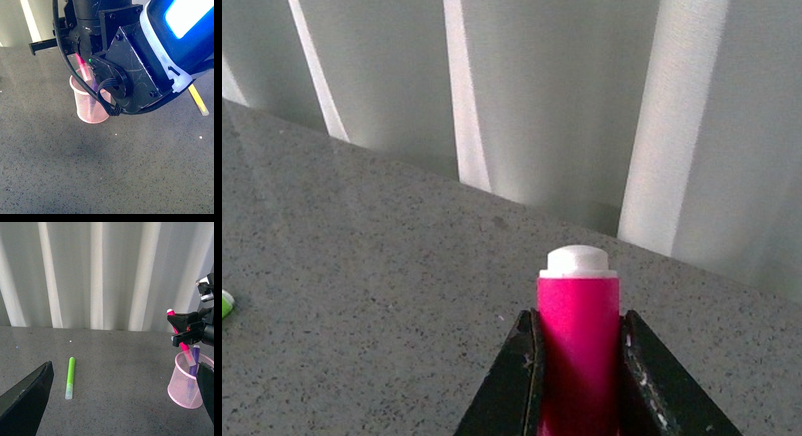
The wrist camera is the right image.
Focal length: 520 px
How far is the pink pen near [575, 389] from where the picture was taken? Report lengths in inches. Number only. 3.4
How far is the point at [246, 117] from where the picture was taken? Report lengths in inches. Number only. 21.1
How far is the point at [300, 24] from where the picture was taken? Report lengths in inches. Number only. 16.3
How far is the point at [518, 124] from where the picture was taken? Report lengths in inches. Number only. 14.9
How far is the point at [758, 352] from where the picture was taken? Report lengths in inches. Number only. 11.8
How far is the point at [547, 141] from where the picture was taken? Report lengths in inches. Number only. 15.4
